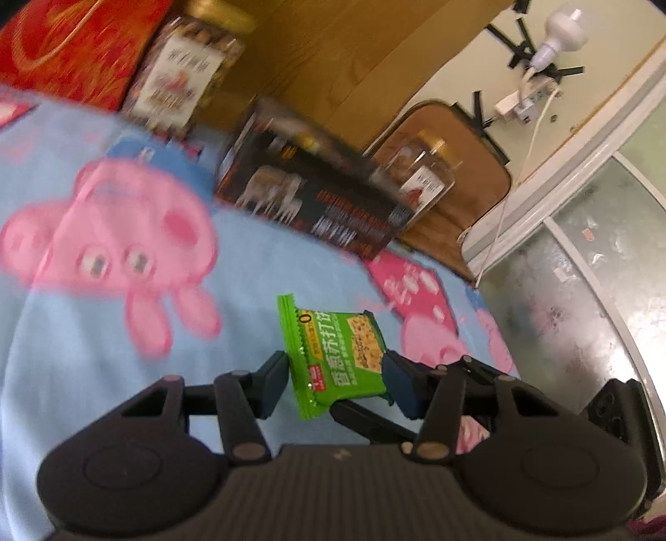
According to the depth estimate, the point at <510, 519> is 37 millimetres from the camera.
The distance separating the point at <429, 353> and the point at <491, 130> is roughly 462 millimetres.
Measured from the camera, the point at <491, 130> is 496 millimetres away.
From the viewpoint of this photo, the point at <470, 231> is 717 millimetres away.
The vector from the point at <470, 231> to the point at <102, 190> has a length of 744 millimetres.
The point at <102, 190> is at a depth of 161 millimetres.
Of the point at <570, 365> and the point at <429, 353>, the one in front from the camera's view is the point at <429, 353>.
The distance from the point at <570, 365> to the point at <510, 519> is 640 millimetres.
